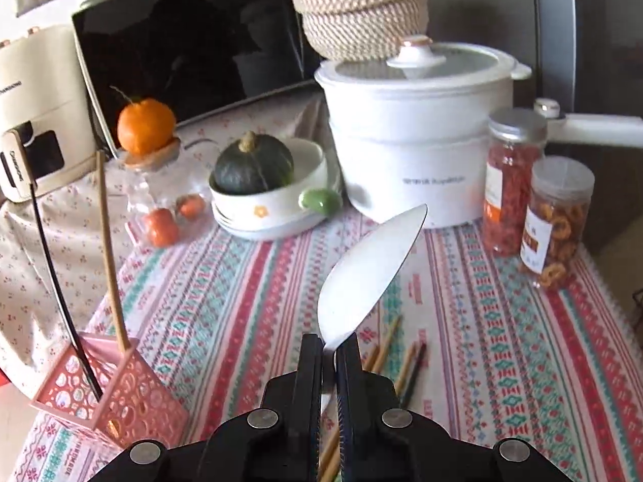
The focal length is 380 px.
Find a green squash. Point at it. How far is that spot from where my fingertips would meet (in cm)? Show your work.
Where the fingertips would meet: at (332, 345), depth ≈ 12.9 cm
Green squash: at (258, 162), depth ≈ 43.6 cm
Forward = object depth - fingertip depth = 43.6 - 12.9 = 30.7 cm
Right of the fingertips ≈ -8.6 cm
Down from the fingertips ≈ -13.2 cm
Straight-line distance = √(forward² + right² + down²) = √(30.7² + (-8.6)² + (-13.2)²) = 34.5 cm
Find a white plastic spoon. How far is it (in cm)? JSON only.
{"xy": [362, 275], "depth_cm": 11.6}
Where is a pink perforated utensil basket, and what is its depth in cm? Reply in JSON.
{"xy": [137, 407], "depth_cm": 22.6}
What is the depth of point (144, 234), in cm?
53.9
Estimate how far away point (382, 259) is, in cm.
11.5
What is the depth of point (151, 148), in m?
0.45
